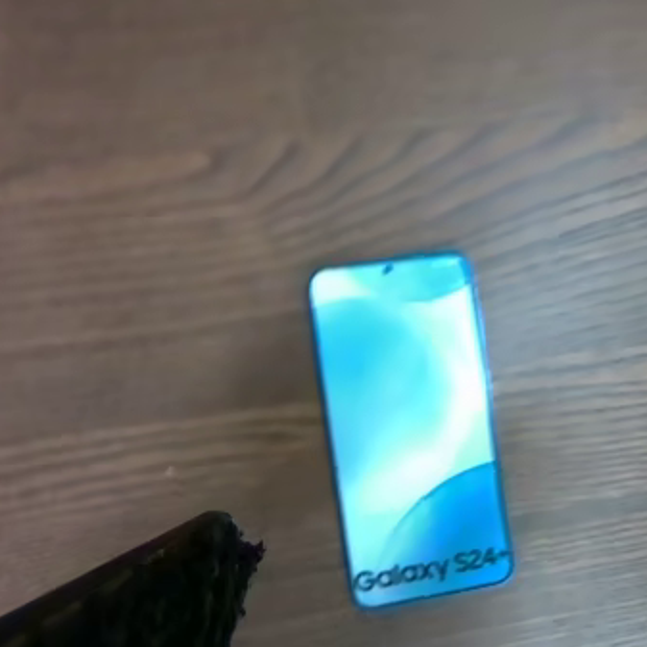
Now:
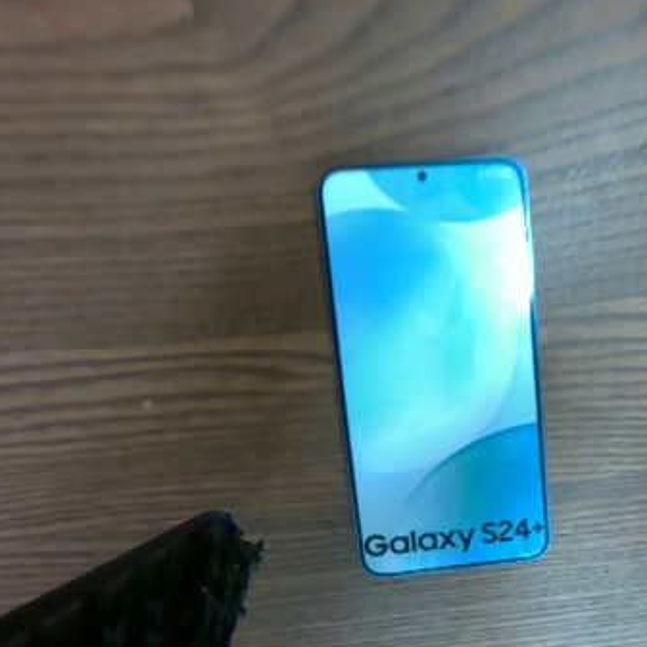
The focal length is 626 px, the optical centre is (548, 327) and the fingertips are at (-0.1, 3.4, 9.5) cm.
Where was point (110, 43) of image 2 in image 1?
[147, 189]
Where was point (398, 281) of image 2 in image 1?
[374, 352]
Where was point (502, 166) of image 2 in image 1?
[450, 256]
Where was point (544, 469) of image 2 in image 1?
[504, 503]
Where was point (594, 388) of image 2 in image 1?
[541, 431]
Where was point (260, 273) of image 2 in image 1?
[264, 355]
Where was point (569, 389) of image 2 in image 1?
[520, 433]
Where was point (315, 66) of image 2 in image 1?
[303, 194]
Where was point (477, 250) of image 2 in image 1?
[435, 323]
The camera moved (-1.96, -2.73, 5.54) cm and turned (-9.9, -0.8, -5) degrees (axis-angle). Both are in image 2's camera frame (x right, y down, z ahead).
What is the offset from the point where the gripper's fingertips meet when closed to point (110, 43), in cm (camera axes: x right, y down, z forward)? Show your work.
In image 1: (147, 189)
Lens distortion: small
With the camera's turn undone = (147, 189) rotated by (9.9, 0.8, 5) degrees = (155, 35)
Disparity in x = 155 - 110 = 45 px
Pixels from centre = 155 - 548 = -393 px
Depth = (focal length * move right - pixels from centre * move ahead) / disparity = (626 * (-1.96) - (-393) * 5.54) / 45 = (-1226.96 - (-2177.22)) / 45 = 950.26 / 45 = 21.1 cm
Right of the camera ~ -15.0 cm
Down from the camera ~ -9.7 cm
Offset = (right, down, depth) - fingertips = (-15.0, -9.7, 21.1) - (-0.1, 3.4, 9.5) = (-14.9, -13.1, 11.6) cm
Between the fingers? no
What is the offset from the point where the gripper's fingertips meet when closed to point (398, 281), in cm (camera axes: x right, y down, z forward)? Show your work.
In image 1: (374, 352)
Lens distortion: small
With the camera's turn undone = (374, 352) rotated by (9.9, 0.8, 5) degrees = (385, 229)
Disparity in y = 229 - 281 = -52 px
Pixels from centre = 229 - 327 = -98 px
Depth = (focal length * move down - pixels from centre * move ahead) / disparity = (626 * (-2.73) - (-98) * 5.54) / (-52) = (-1708.98 - (-542.92)) / (-52) = -1166.06 / (-52) = 22.4 cm
Right of the camera = (x - centre x) * depth / focal length = (398 - 548) * 22.4 / 626 = -5.4 cm
Down from the camera = (y - centre y) * depth / focal length = (281 - 327) * 22.4 / 626 = -1.6 cm
Offset = (right, down, depth) - fingertips = (-5.4, -1.6, 22.4) - (-0.1, 3.4, 9.5) = (-5.3, -5.0, 12.9) cm
Between the fingers? no
